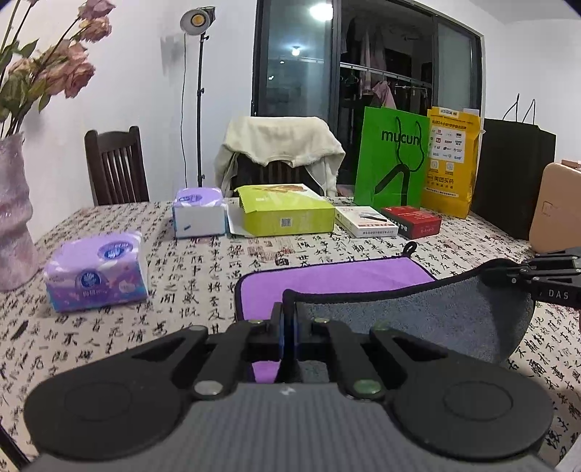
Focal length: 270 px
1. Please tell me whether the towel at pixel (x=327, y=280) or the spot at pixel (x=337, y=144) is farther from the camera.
spot at pixel (x=337, y=144)
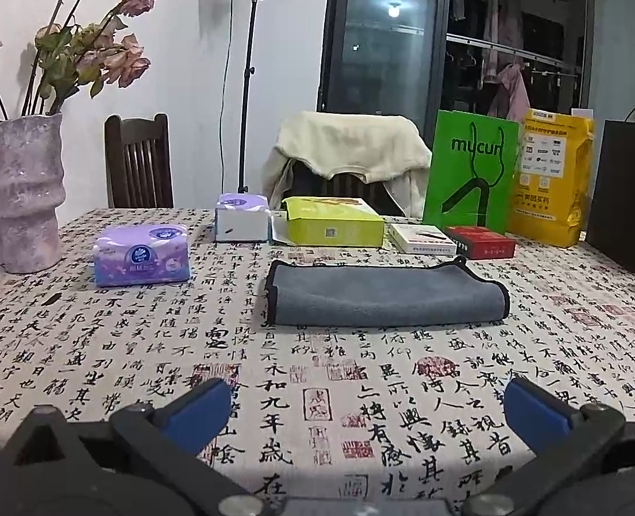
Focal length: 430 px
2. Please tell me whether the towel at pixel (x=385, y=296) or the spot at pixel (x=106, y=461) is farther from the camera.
towel at pixel (x=385, y=296)
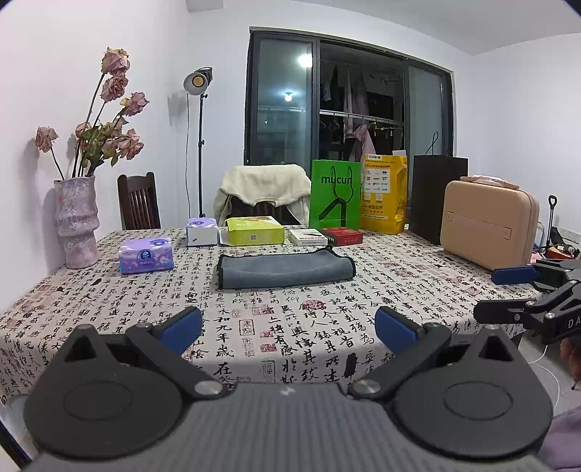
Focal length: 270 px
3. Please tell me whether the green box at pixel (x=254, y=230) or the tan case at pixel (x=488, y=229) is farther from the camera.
green box
